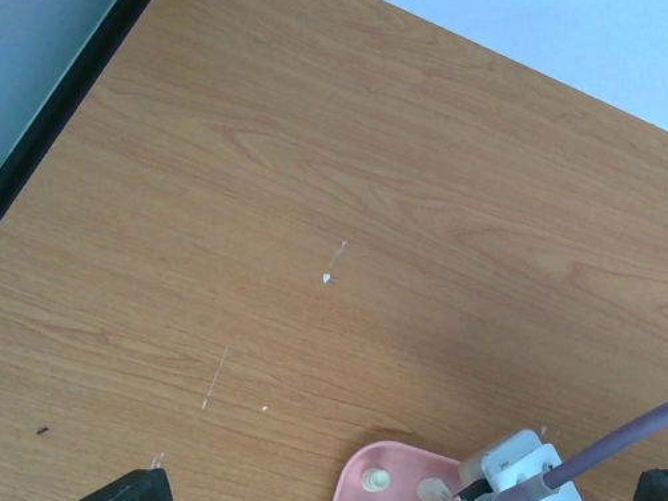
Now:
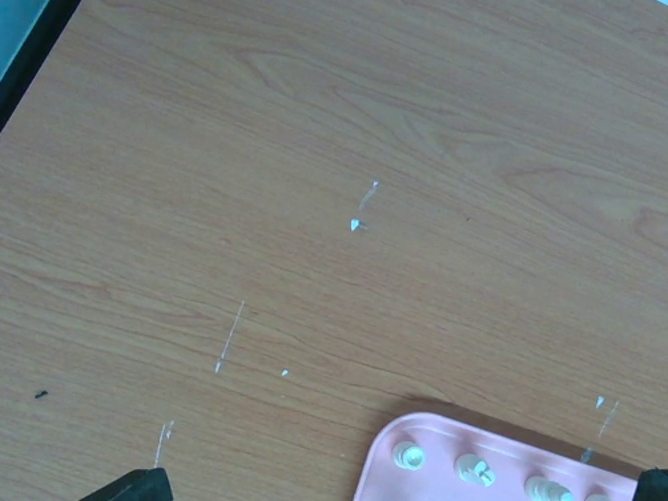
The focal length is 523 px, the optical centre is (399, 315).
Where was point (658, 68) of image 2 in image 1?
[583, 145]
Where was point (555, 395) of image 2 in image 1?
[504, 425]
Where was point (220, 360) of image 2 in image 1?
[206, 398]
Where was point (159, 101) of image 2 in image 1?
[155, 173]
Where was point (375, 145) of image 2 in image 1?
[344, 210]
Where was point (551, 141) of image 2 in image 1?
[495, 206]
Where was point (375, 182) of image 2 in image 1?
[344, 242]
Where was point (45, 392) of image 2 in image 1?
[46, 428]
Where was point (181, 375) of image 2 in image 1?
[171, 411]
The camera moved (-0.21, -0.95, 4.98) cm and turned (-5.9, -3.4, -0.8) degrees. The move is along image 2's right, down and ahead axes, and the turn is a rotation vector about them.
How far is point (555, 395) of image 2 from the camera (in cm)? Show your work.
Match in image 1: (504, 425)
Lens distortion: small
Corrected for the turn = (504, 425) rotated by (5.9, 3.4, 0.8) degrees = (534, 373)
Shift in y = 373 - 395 = -22 px
Pixels from centre = 373 - 315 = 58 px
Depth = (focal length * move down - pixels from centre * move ahead) / shift = (523 * (-0.95) - 58 * 4.98) / (-22) = (-496.85 - 288.84) / (-22) = -785.69 / (-22) = 35.7 cm
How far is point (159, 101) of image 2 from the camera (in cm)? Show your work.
Match in image 1: (155, 173)
Lens distortion: small
Corrected for the turn = (155, 173) rotated by (5.9, 3.4, 0.8) degrees = (187, 115)
Shift in x = 187 - 159 = 28 px
Pixels from centre = 187 - 399 = -212 px
Depth = (focal length * move right - pixels from centre * move ahead) / shift = (523 * (-0.21) - (-212) * 4.98) / 28 = (-109.83 - (-1055.76)) / 28 = 945.93 / 28 = 33.8 cm
